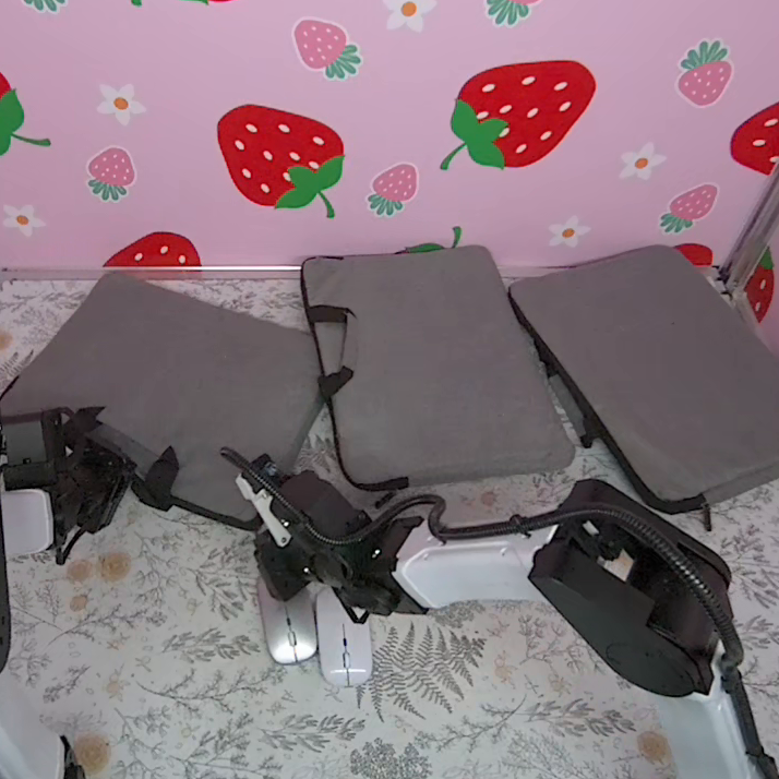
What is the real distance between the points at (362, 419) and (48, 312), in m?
0.518
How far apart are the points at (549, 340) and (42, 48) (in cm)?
76.1
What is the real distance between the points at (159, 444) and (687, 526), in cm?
65.2
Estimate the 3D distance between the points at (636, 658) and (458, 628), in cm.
39.4
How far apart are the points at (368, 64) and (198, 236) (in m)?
0.370
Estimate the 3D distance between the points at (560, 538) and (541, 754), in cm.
37.2
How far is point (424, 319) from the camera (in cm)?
113.1
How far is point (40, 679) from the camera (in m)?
0.856
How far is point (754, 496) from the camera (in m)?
0.995
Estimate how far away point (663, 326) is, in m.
1.137
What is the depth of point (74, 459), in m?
0.897
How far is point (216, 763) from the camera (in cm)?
80.6
